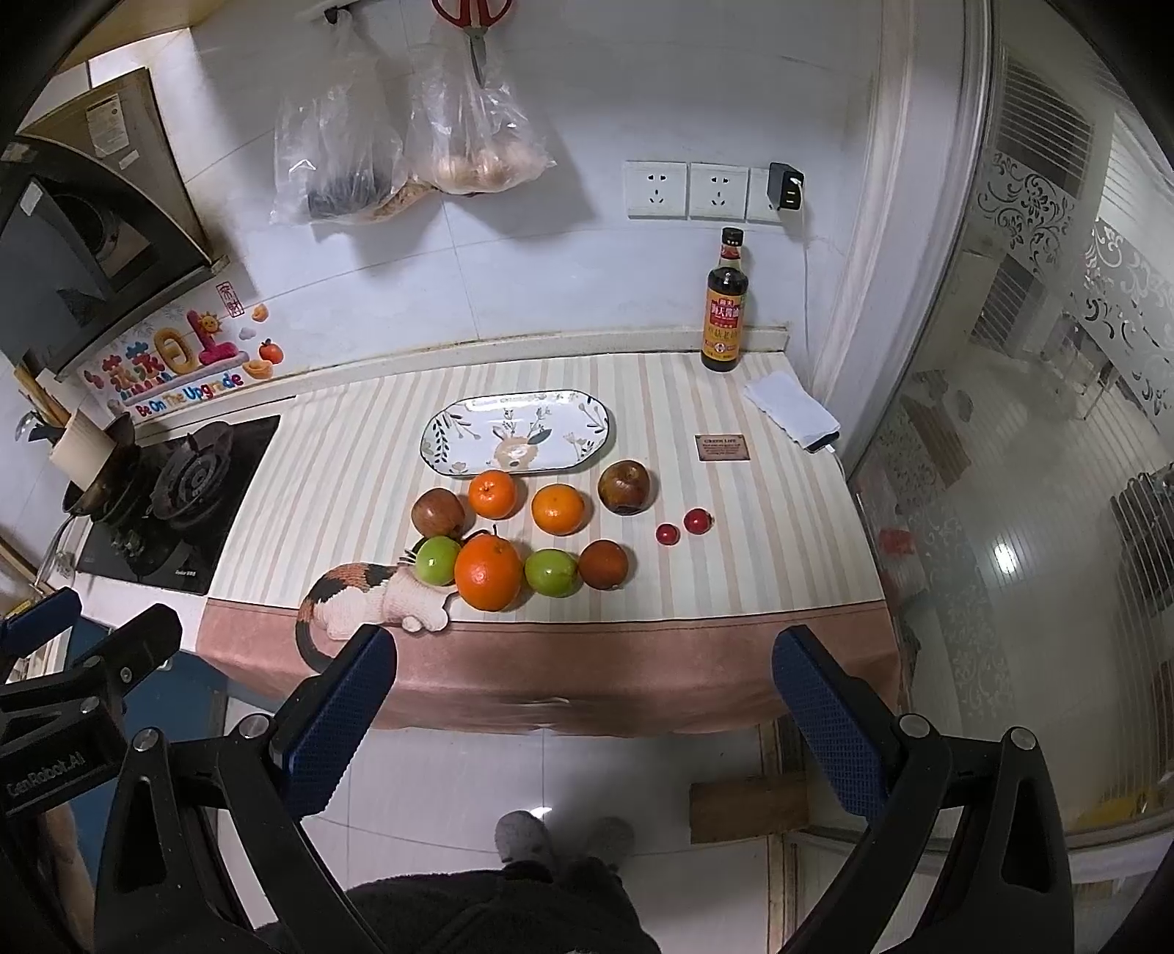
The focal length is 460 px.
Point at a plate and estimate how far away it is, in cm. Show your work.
Position in the image: (536, 432)
Edges: (421, 440), (609, 427)
Span in pixels = sqrt((609 - 421)^2 + (440 - 427)^2) = 188 px
Real span ≈ 27.8 cm
Distance = focal length * real span / span in pixels = 460 * 27.8 / 188 = 68.0 cm
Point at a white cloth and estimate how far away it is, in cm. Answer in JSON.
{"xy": [780, 395], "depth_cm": 65.4}
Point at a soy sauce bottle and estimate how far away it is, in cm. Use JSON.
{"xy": [727, 279], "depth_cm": 58.8}
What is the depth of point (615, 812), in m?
0.961
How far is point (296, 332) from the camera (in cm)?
68.9
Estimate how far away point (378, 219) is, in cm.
50.0
